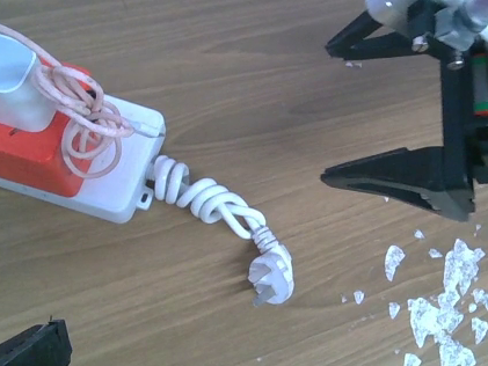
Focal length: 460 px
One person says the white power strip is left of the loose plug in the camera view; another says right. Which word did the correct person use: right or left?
left

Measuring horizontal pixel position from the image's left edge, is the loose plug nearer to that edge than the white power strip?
no

